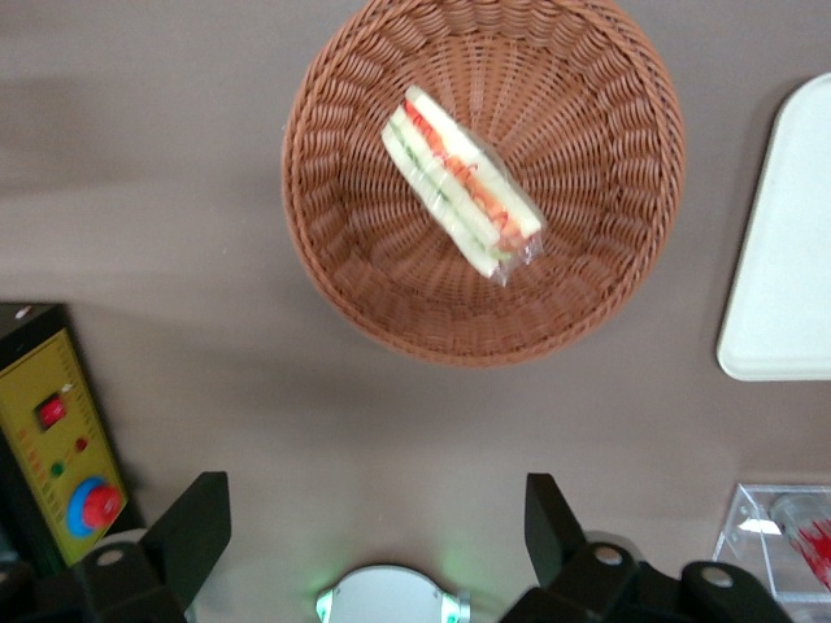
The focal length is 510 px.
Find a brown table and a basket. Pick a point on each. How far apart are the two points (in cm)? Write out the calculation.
Brown table: at (156, 169), depth ≈ 42.8 cm
Basket: at (610, 247), depth ≈ 40.9 cm
Difference in the image plane ≈ 38.7 cm
Depth difference = 42.8 - 40.9 = 1.9 cm
Straight-line distance = sqrt(difference in the image plane^2 + depth difference^2) = sqrt(38.7^2 + 1.9^2) = 38.7 cm
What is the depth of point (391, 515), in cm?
59.7
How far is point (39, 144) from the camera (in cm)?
42.3
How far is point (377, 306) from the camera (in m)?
0.44
